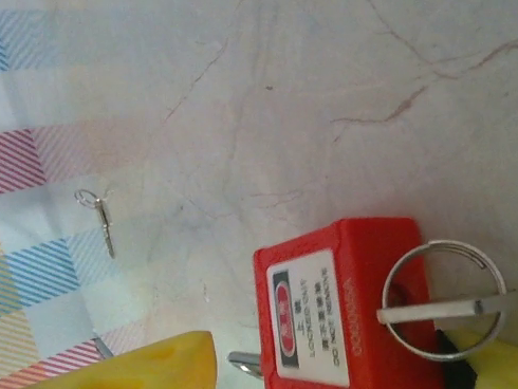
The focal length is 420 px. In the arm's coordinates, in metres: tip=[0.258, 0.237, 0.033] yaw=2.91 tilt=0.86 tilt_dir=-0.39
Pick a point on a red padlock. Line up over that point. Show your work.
Red padlock: at (350, 319)
Where the gripper would land: (324, 352)
Gap right in the picture ≈ 0.010 m
Gap up in the picture ≈ 0.015 m
Picture right, in the arm's axes = (cos(yaw), sin(yaw)) = (cos(2.91), sin(2.91)) = (-0.973, 0.230)
Picture up, in the arm's axes = (-sin(yaw), cos(yaw)) = (-0.230, -0.973)
Move = gap right × picture right + gap up × picture up = 0.010 × (-0.973, 0.230) + 0.015 × (-0.230, -0.973) = (-0.013, -0.012) m
New position = tip + move = (0.258, 0.237) + (-0.013, -0.012) = (0.245, 0.225) m
Distance to move = √((-0.013)² + (-0.012)²) = 0.018 m
Lined up before the move (within 0.02 m)? 0.018 < 0.02, so yes
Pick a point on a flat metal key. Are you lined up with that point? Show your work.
Flat metal key: at (449, 310)
Where the gripper would land: (324, 352)
Gap right in the picture ≈ 0.026 m
Gap up in the picture ≈ 0.021 m
Picture right, in the arm's axes = (cos(yaw), sin(yaw)) = (cos(2.91), sin(2.91)) = (-0.973, 0.230)
Picture up, in the arm's axes = (-sin(yaw), cos(yaw)) = (-0.230, -0.973)
Move = gap right × picture right + gap up × picture up = 0.026 × (-0.973, 0.230) + 0.021 × (-0.230, -0.973) = (-0.030, -0.014) m
New position = tip + move = (0.258, 0.237) + (-0.030, -0.014) = (0.228, 0.223) m
Distance to move = √((-0.030)² + (-0.014)²) = 0.033 m
Lined up (within 0.02 m)? 0.033 ≥ 0.02, so no
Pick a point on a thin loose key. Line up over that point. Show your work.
Thin loose key: at (104, 219)
Where the gripper would land: (324, 352)
Gap right in the picture ≈ -0.305 m
Gap up in the picture ≈ -0.068 m, ignoring height (the point only appears above the landing spot because of the viewpoint)
Picture right, in the arm's axes = (cos(yaw), sin(yaw)) = (cos(2.91), sin(2.91)) = (-0.973, 0.230)
Picture up, in the arm's axes = (-sin(yaw), cos(yaw)) = (-0.230, -0.973)
Move = gap right × picture right + gap up × picture up = -0.305 × (-0.973, 0.230) + (-0.068) × (-0.230, -0.973) = (0.312, -0.004) m
New position = tip + move = (0.258, 0.237) + (0.312, -0.004) = (0.570, 0.233) m
Distance to move = √(0.312² + (-0.004)²) = 0.312 m
Lined up before the move (within 0.02 m)? 0.312 ≥ 0.02, so no
